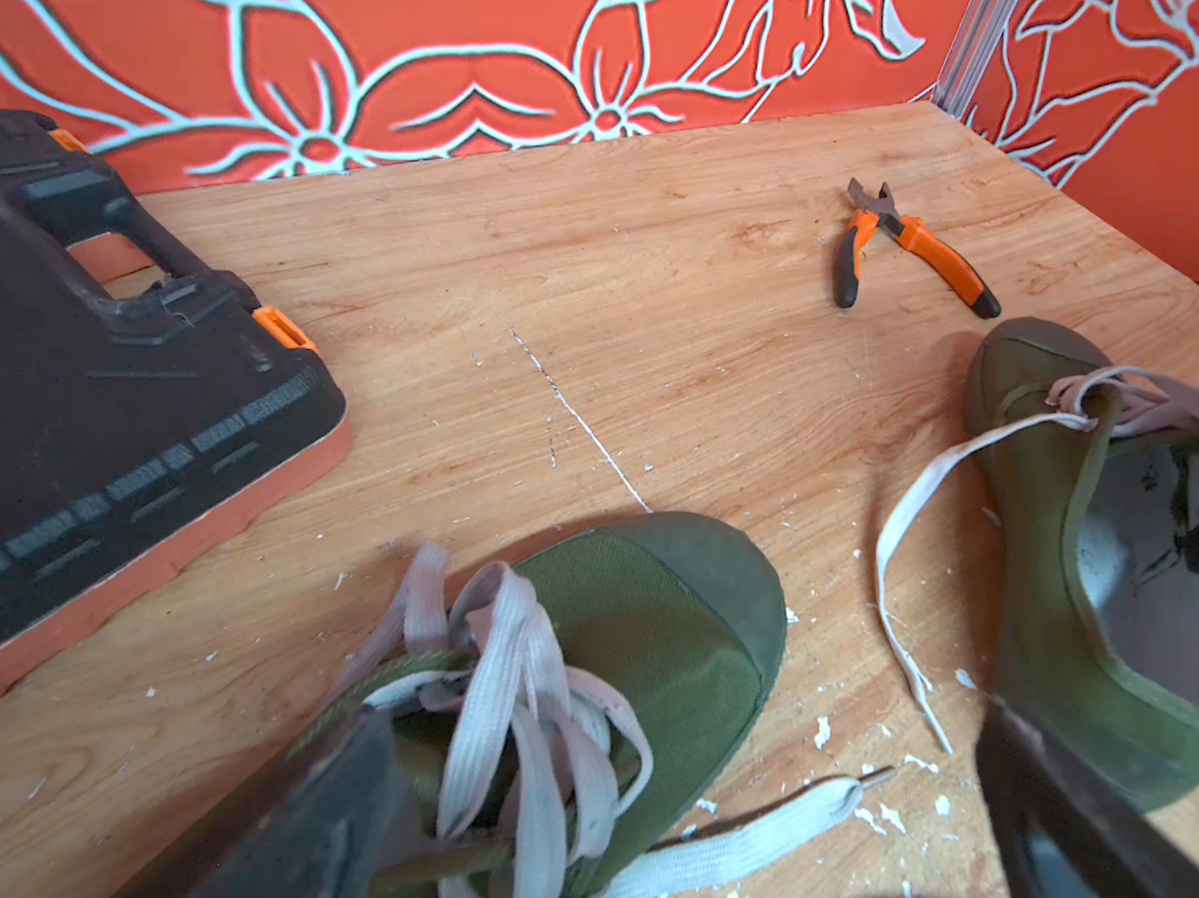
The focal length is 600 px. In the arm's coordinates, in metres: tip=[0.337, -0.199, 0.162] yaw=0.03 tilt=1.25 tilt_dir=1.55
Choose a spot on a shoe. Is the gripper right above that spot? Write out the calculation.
Shoe: pixel (1126, 637)
Where the gripper would land: (624, 862)
Error right in the image ≈ 0.192 m
Error up in the image ≈ 0.070 m
Image right, in the arm's axes = (cos(yaw), sin(yaw)) = (cos(0.03), sin(0.03)) = (1.000, 0.030)
Image up, in the arm's axes = (-sin(yaw), cos(yaw)) = (-0.030, 1.000)
Move = error right × image right + error up × image up = 0.192 × (1.000, 0.030) + 0.070 × (-0.030, 1.000) = (0.190, 0.076) m
Goal = tip + move = (0.337, -0.199) + (0.190, 0.076) = (0.527, -0.123) m
Distance to move = √(0.190² + 0.076²) = 0.205 m
Lined up (within 0.02 m)? 0.205 ≥ 0.02, so no
